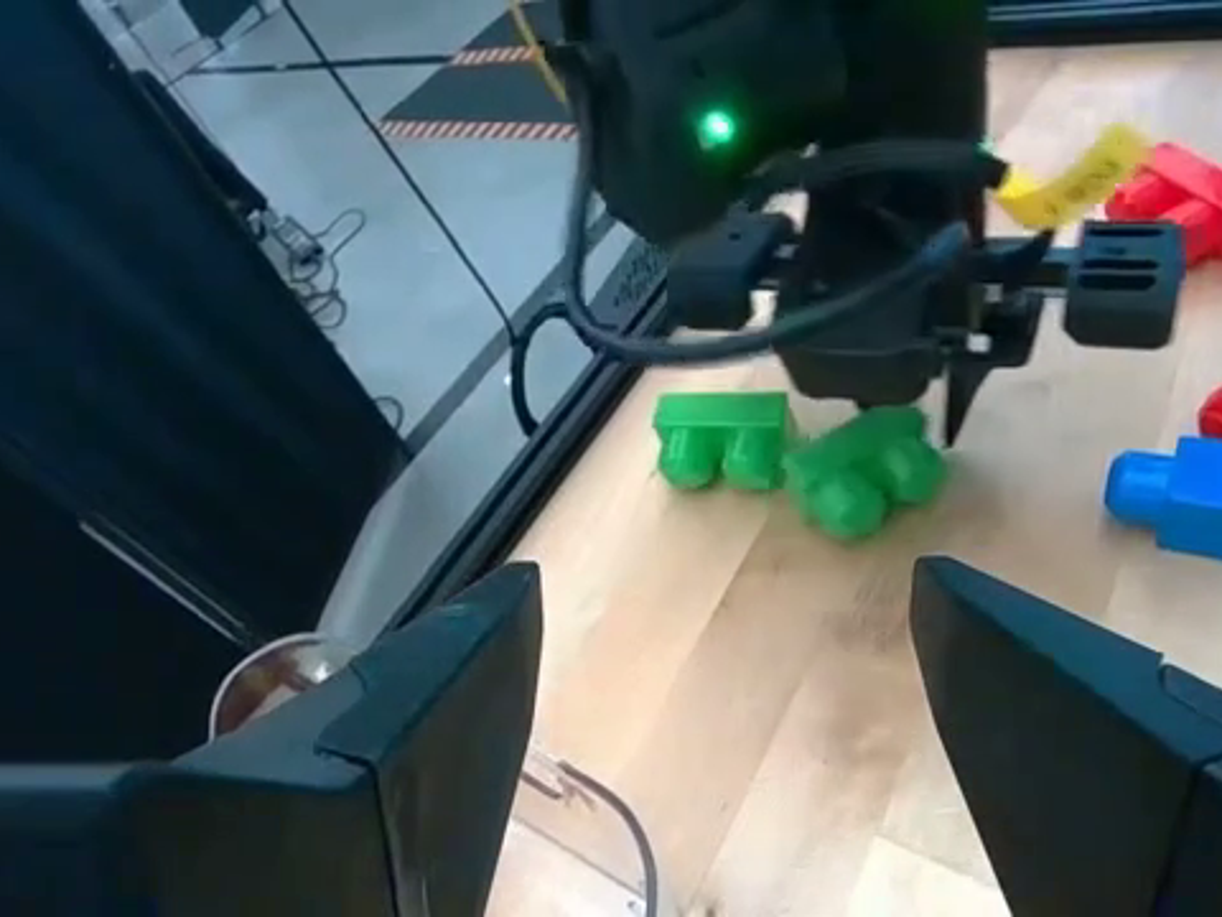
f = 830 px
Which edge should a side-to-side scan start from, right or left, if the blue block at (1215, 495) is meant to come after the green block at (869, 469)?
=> left
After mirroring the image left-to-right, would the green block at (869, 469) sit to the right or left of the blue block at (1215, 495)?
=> right
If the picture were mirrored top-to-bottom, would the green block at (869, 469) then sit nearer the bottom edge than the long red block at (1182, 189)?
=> no
